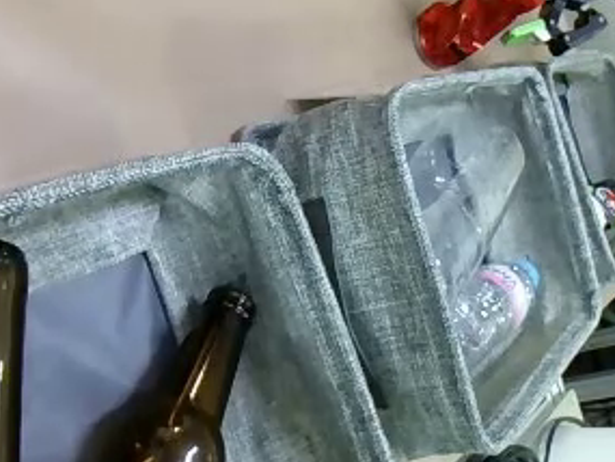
1. What's the distance to the surface at (417, 229) from the camera position? Don't use digits.
four hundred four millimetres
2. For the surface at (393, 368) and the surface at (80, 314), which is farther from the camera?
the surface at (393, 368)
3. Give an estimate of the distance between the surface at (134, 57) and the surface at (508, 320). Don't use digits.
three hundred eighty millimetres
4. The surface at (320, 46) nearer to the lens than the surface at (134, 57)? Reply YES or NO.
NO
5. Is the surface at (508, 320) nearer to the point the photo was taken from than the surface at (158, 100)? Reply YES or NO.
NO
6. Length of the straight line joining the surface at (80, 314) and the surface at (158, 100)? Don't use digits.
one hundred forty-two millimetres
